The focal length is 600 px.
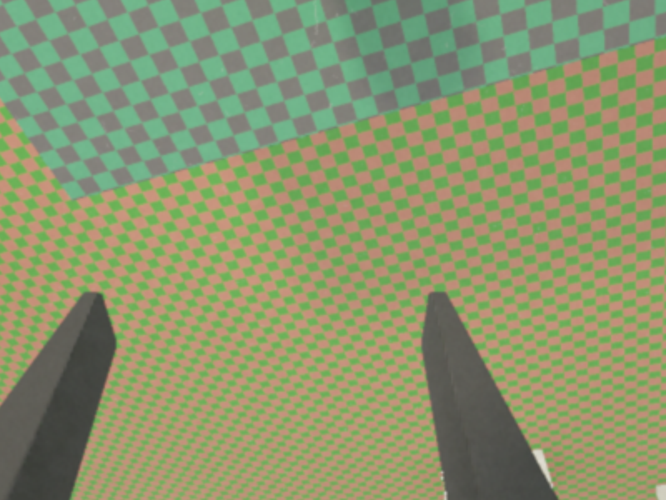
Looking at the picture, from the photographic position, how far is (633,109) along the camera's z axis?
4.286ft

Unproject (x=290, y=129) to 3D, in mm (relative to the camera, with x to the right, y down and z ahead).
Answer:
(-40, -106, 523)

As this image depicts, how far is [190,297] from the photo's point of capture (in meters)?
1.680

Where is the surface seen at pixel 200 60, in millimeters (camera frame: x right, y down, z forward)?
(-110, -155, 480)

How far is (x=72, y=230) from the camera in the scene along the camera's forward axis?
1.519 m

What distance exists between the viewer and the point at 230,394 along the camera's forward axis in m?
1.976

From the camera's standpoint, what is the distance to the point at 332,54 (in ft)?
1.570

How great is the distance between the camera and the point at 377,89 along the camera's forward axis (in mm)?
499

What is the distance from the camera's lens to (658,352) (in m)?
1.830

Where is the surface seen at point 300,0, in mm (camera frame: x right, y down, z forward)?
(-27, -190, 450)

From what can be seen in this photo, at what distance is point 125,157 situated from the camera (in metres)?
0.541

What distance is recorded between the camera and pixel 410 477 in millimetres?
2307
